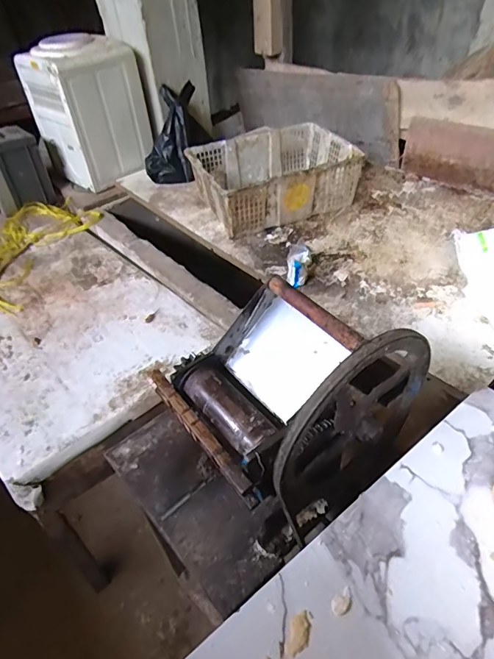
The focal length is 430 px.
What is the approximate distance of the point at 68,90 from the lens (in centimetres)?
137.0

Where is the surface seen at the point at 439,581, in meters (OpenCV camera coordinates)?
(0.178, 0.233, 0.398)

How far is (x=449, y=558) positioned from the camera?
412 mm

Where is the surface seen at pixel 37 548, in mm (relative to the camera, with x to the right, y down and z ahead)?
(-590, 615, 1207)

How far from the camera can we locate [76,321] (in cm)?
109.8

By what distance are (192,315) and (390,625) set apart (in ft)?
2.672

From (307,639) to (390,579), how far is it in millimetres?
94

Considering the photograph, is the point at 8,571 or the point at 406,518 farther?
the point at 8,571

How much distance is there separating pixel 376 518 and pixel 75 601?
105.6 cm

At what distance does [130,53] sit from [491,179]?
1274 mm

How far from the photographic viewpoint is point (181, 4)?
1.444 metres

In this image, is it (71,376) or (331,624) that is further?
(71,376)

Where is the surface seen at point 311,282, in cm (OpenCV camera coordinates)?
(16.4, -11.9, 109.7)

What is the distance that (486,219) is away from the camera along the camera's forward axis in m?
1.271

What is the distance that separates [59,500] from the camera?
87.3 centimetres

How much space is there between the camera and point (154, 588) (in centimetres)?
114.8

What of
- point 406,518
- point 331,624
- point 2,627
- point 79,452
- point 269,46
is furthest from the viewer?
point 269,46

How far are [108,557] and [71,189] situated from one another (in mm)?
1315

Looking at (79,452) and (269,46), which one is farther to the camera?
(269,46)

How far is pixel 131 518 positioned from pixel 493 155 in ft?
5.250

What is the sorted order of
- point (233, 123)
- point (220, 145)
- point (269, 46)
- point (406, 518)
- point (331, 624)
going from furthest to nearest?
point (233, 123) → point (269, 46) → point (220, 145) → point (406, 518) → point (331, 624)

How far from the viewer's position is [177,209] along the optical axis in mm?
1423

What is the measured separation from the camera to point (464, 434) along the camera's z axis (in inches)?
20.26
